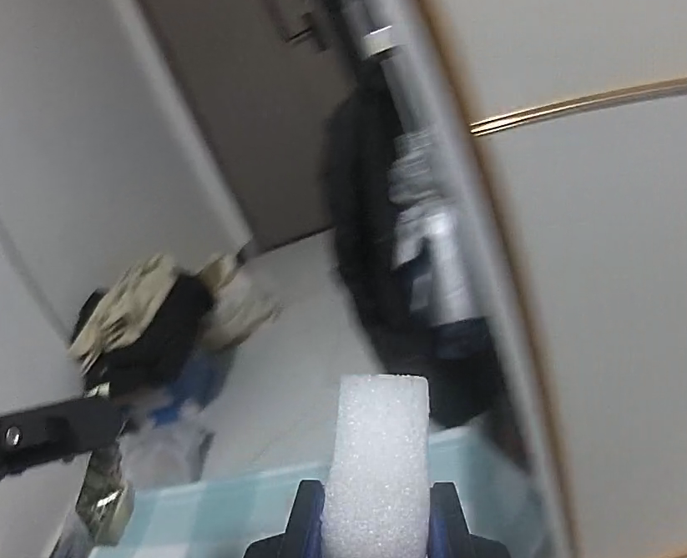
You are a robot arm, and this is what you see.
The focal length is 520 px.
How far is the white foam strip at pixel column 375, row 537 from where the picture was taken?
0.099 m, roughly.
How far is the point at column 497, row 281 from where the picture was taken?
0.338 m, roughly.
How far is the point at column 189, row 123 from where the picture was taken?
2.322 m, roughly.
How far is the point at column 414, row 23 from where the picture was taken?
0.275 m, roughly.
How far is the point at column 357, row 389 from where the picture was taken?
0.131 m, roughly.
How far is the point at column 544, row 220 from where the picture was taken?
0.317 m, roughly.
